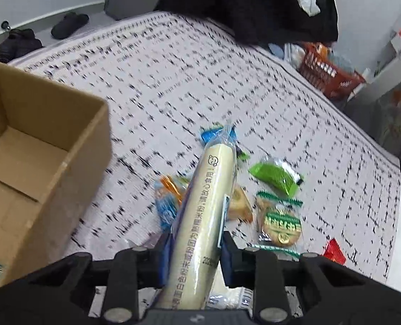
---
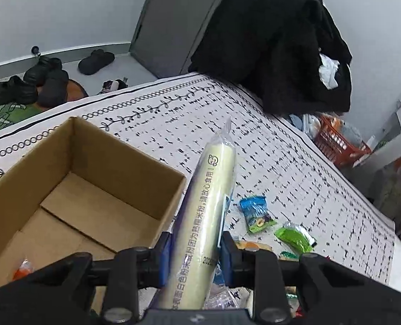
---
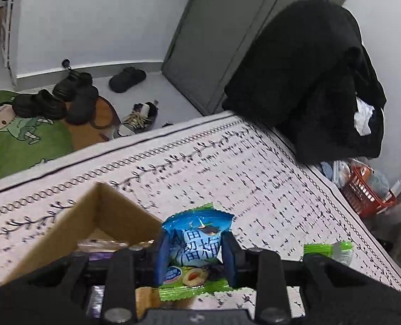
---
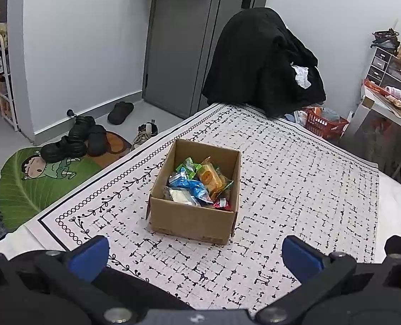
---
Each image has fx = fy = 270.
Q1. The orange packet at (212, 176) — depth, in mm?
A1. Roughly 554 mm.

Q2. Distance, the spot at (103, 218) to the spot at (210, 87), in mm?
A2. roughly 800 mm

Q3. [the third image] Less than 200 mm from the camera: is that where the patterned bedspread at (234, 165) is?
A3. no

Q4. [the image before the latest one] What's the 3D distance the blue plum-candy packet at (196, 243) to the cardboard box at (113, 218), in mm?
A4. They're about 199 mm apart.

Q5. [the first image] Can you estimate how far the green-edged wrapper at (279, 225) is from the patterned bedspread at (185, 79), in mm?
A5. ~263 mm

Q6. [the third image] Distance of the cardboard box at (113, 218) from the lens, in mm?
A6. I'd say 302 mm.

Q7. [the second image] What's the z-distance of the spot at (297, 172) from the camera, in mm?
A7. Roughly 522 mm.

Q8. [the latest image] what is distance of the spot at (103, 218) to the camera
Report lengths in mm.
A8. Depth: 494 mm.

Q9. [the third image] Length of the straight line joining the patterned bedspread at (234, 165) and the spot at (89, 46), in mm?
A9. That's roughly 1071 mm.

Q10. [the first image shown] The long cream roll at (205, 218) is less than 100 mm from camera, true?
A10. no

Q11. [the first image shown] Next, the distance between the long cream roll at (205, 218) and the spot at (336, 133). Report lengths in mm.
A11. It comes to 423 mm.

